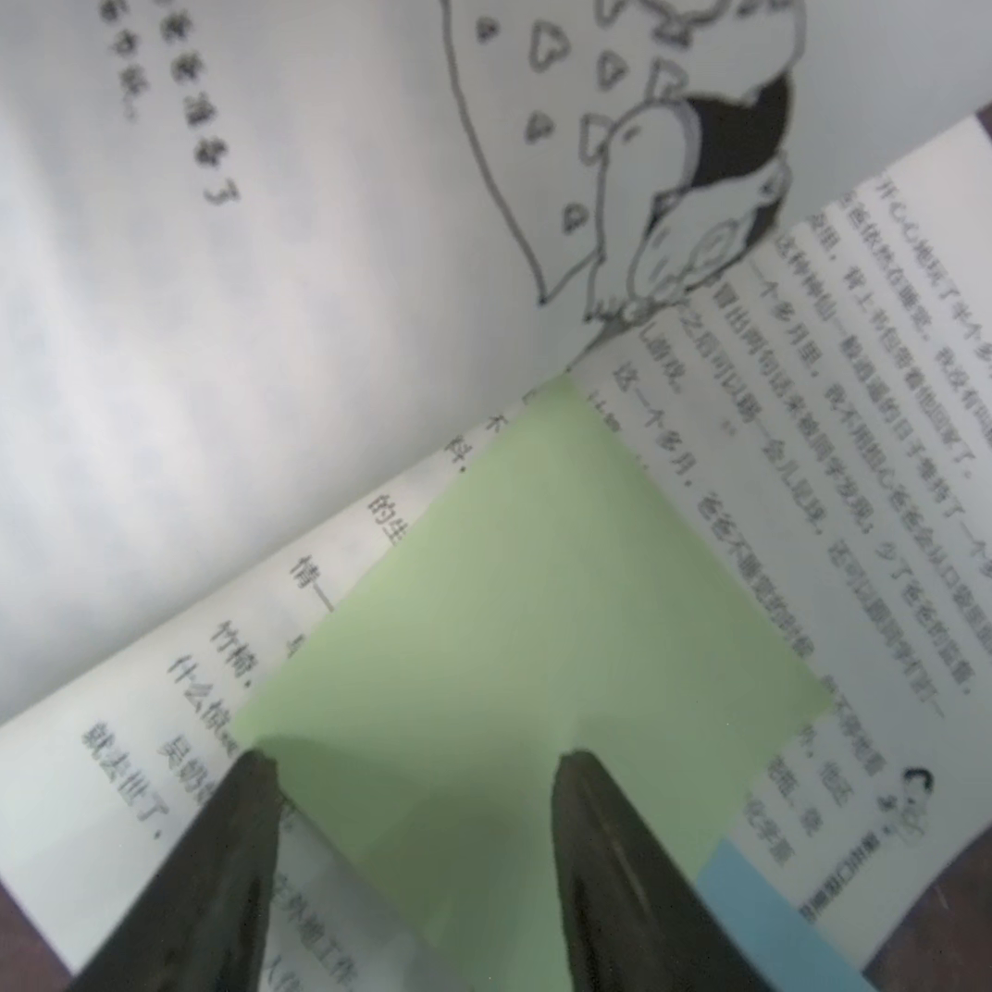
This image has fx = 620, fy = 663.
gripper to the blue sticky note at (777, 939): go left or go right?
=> right
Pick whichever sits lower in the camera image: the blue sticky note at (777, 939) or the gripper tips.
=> the blue sticky note at (777, 939)
